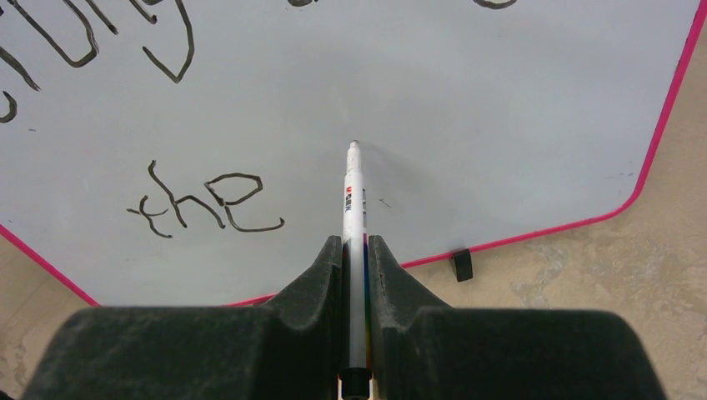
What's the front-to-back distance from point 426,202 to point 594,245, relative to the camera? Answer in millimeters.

In this image, point 594,245 is behind point 426,202 by roughly 54 millimetres.

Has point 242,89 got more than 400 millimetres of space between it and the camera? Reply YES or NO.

NO

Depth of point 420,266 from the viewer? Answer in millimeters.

Point 420,266 sits 307 millimetres from the camera.

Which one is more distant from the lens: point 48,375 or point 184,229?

For point 48,375 versus point 184,229, the deeper object is point 184,229.

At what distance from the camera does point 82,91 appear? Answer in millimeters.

Point 82,91 is at a depth of 176 millimetres.

